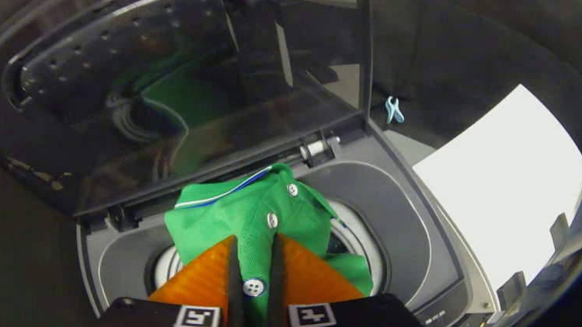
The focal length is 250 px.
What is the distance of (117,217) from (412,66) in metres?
0.98

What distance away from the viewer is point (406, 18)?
63.2 centimetres

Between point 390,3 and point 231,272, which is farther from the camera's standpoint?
point 390,3

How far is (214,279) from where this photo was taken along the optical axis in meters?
0.10

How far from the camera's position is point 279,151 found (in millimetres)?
261

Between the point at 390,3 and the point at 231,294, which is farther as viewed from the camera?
the point at 390,3

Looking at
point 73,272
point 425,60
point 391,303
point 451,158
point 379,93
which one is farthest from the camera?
point 379,93

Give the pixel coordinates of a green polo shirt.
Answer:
(249, 211)

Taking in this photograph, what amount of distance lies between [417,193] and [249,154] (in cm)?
17.7

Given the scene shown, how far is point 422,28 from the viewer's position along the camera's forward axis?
2.152 feet

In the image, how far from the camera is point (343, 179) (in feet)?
0.91

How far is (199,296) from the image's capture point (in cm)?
8.2

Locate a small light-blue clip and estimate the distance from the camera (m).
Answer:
[394, 109], 1.010 m

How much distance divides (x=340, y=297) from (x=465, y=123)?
107.2 cm

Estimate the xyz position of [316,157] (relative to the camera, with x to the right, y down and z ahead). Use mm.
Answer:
(27, -7, 269)

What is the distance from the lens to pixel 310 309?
7.0cm

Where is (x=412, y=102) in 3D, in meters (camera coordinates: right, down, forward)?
(0.518, -0.276, 0.952)

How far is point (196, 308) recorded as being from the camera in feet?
0.22

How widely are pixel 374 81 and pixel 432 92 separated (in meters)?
0.25

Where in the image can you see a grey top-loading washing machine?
(405, 214)
